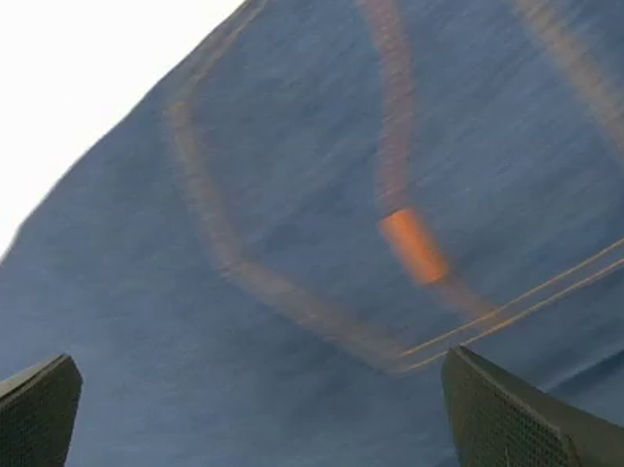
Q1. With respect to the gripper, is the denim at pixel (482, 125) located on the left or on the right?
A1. right

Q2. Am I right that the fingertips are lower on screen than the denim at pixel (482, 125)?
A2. yes

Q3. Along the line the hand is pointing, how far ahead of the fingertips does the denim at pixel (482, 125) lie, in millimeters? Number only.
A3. 106

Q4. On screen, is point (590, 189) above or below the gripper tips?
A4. above

